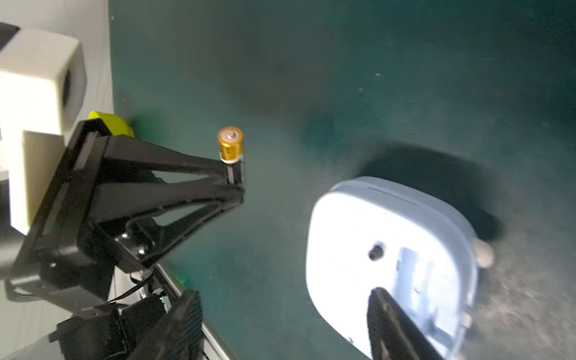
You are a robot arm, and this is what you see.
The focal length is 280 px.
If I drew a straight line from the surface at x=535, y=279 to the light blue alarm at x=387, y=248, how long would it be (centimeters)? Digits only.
7.0
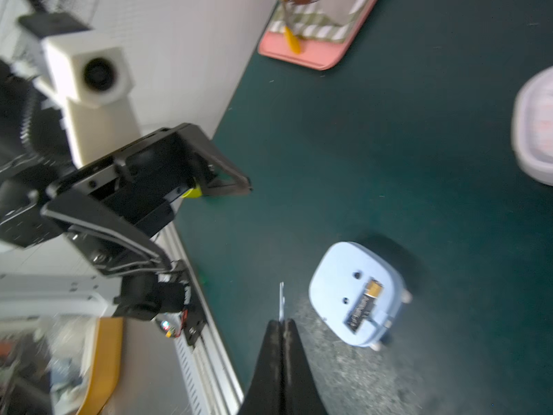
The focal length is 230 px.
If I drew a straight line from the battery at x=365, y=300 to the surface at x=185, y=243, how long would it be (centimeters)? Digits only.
50.1
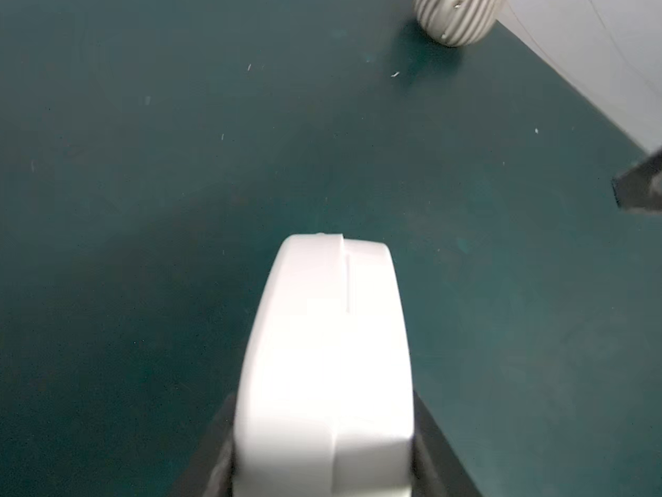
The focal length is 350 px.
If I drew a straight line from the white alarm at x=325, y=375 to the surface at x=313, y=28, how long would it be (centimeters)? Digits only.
37.7
